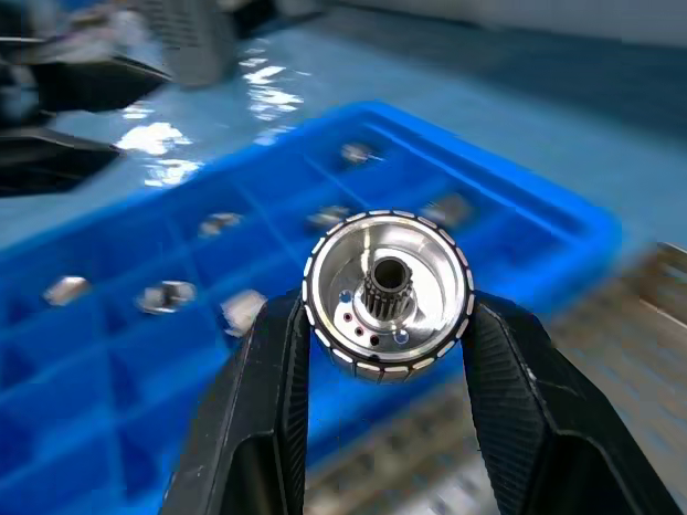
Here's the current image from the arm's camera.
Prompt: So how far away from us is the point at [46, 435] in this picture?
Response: 194 millimeters

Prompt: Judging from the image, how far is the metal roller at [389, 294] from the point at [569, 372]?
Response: 33 millimeters

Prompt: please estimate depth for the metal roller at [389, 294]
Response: 85 millimeters

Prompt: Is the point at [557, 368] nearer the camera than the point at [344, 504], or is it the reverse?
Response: the point at [557, 368]

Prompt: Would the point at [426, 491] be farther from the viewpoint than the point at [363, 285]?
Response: yes

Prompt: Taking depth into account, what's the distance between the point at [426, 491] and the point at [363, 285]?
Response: 120 millimeters

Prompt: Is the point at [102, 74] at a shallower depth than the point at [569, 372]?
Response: no

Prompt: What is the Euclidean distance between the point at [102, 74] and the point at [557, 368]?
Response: 223 millimeters

